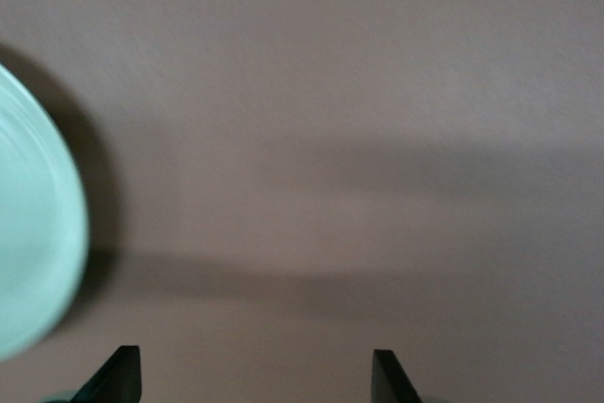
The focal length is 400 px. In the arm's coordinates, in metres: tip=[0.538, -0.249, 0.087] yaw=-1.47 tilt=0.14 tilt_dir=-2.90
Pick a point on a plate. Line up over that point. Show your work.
Plate: pixel (19, 207)
Spot straight below the gripper: (262, 283)
Gap right in the picture ~ -0.143 m
Gap up in the picture ~ 0.055 m
Picture right, in the arm's axes = (cos(yaw), sin(yaw)) = (cos(-1.47), sin(-1.47)) = (0.101, -0.995)
Picture up, in the arm's axes = (-sin(yaw), cos(yaw)) = (0.995, 0.101)
Move = gap right * picture right + gap up * picture up = -0.143 * (0.101, -0.995) + 0.055 * (0.995, 0.101) = (0.040, 0.148) m
Target = tip + move = (0.538, -0.249) + (0.040, 0.148) = (0.578, -0.101) m
Distance to move = sqrt(0.040**2 + 0.148**2) = 0.153 m
Lined up already (within 0.02 m)? 0.153 >= 0.02, so no
